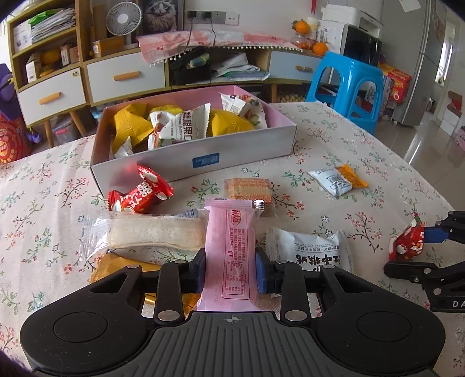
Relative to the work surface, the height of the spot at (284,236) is two centimetres.
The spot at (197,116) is five centimetres above the work surface.
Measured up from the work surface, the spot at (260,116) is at four centimetres.
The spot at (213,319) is nine centimetres above the work surface.
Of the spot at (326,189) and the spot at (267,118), the spot at (326,189) is lower.
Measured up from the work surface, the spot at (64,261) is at zero centimetres.
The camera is sixteen centimetres above the work surface.
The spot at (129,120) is five centimetres above the work surface.
